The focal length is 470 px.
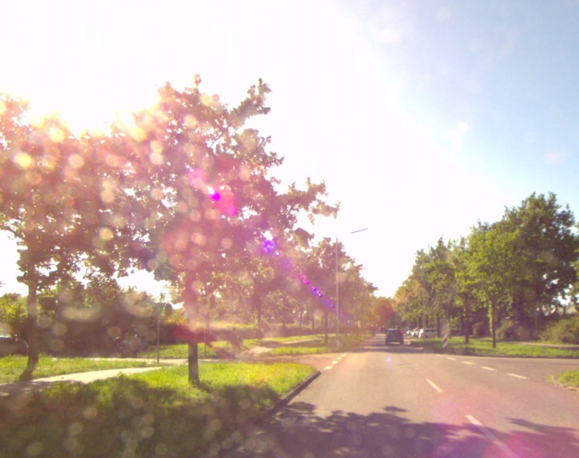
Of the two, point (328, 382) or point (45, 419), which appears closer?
point (45, 419)

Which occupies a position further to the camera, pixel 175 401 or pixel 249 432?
pixel 175 401

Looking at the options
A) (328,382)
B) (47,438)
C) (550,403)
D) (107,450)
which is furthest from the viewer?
(328,382)

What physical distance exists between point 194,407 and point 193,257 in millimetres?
3552

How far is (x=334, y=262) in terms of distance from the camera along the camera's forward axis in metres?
41.4

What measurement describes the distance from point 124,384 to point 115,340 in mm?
30161

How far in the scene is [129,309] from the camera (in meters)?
41.3

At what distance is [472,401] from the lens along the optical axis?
940 cm

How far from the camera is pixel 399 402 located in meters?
9.61

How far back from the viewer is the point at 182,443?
615 cm

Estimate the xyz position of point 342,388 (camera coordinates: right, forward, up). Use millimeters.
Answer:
(1475, 12473, -4386)

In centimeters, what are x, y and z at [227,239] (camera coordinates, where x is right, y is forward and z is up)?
(-135, 1149, -31)

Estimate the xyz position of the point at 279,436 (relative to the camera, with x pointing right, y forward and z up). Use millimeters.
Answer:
(-160, 7075, -3250)

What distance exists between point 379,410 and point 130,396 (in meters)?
5.54

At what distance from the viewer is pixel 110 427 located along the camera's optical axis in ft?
24.9

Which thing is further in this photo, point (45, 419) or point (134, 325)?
point (134, 325)

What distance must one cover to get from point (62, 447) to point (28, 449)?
0.42 m

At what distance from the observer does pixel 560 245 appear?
135ft

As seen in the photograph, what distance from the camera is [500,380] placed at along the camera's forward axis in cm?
1331

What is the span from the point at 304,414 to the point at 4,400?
6.46 metres

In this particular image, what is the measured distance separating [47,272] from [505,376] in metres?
13.6

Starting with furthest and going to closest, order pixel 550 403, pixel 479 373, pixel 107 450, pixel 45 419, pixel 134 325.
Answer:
1. pixel 134 325
2. pixel 479 373
3. pixel 550 403
4. pixel 45 419
5. pixel 107 450

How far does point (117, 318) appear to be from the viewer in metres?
40.5
